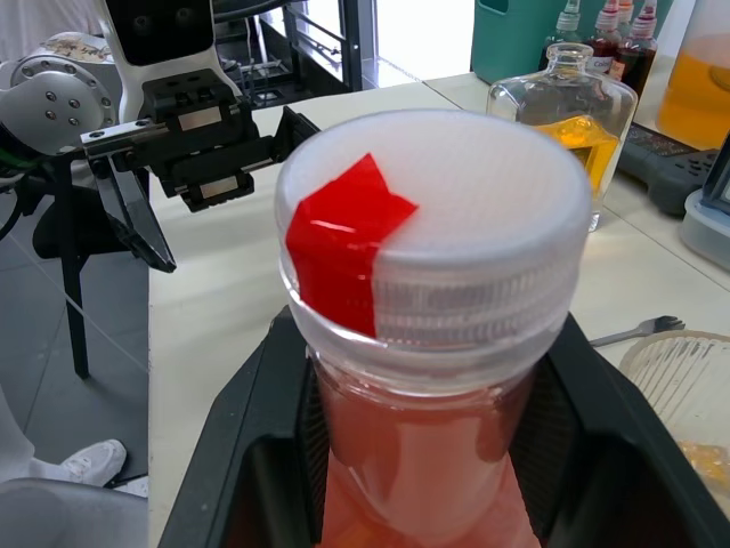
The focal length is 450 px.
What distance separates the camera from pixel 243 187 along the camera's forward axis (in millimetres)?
230

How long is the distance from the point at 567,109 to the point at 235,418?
0.332 m

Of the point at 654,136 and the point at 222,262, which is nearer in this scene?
the point at 222,262

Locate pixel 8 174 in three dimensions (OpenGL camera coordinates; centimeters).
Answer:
(-22.6, 6.0, -27.9)

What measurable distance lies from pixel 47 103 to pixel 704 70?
1.839 feet

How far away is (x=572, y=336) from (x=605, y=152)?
1.022 feet

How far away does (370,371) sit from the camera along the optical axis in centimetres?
5.8

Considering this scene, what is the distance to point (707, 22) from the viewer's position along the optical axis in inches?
16.89

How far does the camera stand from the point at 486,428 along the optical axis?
0.065 metres

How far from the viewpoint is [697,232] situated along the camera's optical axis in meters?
0.334

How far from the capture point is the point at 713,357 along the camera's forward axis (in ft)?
0.563

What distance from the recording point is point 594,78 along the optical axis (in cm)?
30.9

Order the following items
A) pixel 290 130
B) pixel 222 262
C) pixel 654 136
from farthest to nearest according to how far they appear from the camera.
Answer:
pixel 654 136 > pixel 222 262 > pixel 290 130

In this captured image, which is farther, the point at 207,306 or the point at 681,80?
the point at 681,80

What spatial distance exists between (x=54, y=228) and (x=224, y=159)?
3.225 feet

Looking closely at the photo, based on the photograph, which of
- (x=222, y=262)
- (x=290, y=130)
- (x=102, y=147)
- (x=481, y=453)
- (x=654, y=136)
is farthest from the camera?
(x=654, y=136)

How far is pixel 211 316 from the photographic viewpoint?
31.3 cm

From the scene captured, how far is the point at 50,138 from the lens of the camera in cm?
26.4

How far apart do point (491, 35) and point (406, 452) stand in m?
0.653

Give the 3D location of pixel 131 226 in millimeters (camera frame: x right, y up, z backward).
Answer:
(-87, 16, -164)

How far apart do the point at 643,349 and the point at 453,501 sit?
0.426ft

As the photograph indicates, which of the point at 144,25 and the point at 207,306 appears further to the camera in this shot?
the point at 207,306

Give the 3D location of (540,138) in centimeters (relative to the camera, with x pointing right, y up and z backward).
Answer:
(2.6, 1.9, -6.6)
